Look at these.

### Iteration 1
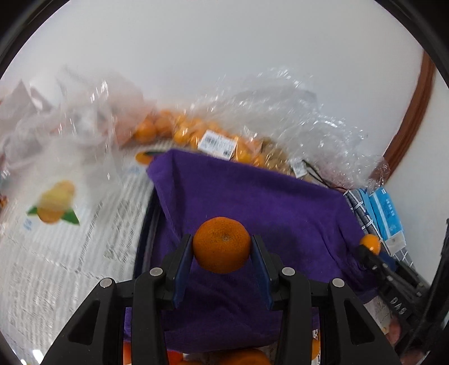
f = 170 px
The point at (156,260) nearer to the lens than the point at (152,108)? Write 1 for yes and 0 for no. 1
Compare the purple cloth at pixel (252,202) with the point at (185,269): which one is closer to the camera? the point at (185,269)
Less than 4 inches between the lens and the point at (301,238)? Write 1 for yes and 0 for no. 0

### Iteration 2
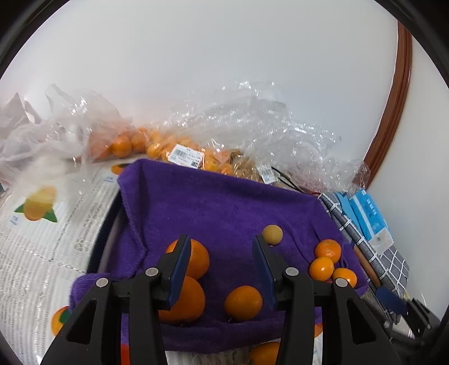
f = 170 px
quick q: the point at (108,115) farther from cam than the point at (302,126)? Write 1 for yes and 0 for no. 0
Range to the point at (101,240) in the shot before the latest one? around 5.4 inches
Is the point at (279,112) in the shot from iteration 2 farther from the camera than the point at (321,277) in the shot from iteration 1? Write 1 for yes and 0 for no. 1
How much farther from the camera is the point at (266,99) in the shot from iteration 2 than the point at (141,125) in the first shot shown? 4.2 inches
